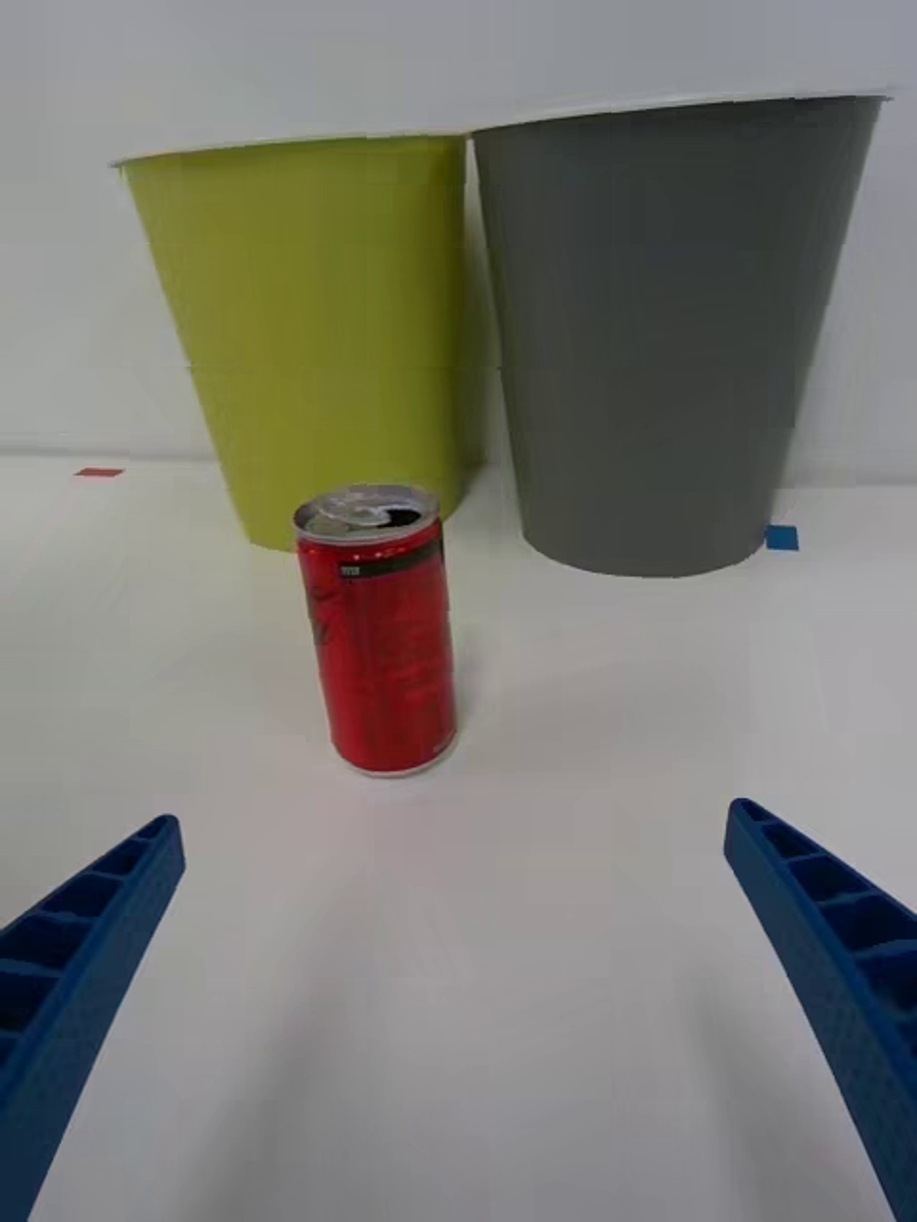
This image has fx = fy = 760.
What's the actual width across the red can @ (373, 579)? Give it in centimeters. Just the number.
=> 4.7
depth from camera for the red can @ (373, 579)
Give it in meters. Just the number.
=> 0.248
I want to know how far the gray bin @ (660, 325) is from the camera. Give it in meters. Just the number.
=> 0.351
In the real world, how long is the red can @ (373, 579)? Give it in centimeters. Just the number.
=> 11.0
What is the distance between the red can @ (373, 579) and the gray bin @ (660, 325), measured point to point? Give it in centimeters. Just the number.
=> 20.3
